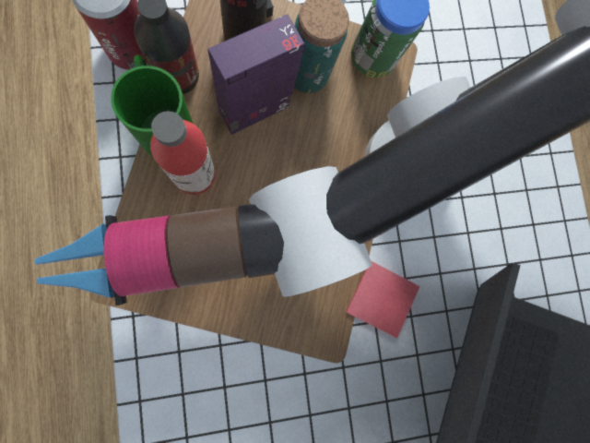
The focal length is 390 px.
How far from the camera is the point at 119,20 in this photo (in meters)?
0.447

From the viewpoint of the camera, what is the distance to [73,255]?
383 millimetres

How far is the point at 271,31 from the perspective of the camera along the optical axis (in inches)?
16.08

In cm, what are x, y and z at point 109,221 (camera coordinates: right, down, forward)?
(-18.5, 0.0, 39.1)

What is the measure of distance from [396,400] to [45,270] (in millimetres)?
1225

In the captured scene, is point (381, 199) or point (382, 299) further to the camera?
point (382, 299)

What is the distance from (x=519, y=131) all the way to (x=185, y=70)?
0.390m

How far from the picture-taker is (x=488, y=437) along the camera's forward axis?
53.3 cm

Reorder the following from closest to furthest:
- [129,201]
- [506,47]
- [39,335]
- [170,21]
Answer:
[170,21] < [129,201] < [506,47] < [39,335]

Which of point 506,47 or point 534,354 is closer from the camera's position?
point 534,354

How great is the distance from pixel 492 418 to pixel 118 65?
70.4 centimetres

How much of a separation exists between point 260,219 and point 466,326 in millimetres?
368

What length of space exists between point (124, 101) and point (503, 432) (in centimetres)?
65.2

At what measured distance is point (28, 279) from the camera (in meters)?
1.284

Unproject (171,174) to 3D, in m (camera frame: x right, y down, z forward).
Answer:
(-0.136, -0.052, 0.435)

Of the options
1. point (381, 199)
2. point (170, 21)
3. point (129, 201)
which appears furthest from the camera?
point (129, 201)

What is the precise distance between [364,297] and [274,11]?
0.440m

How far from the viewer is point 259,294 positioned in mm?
533

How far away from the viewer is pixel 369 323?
539 mm

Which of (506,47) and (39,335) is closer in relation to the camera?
(506,47)

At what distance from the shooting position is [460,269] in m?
0.572

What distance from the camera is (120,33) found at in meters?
0.467

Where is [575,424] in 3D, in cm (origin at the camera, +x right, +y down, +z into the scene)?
(39.4, 28.4, 55.1)
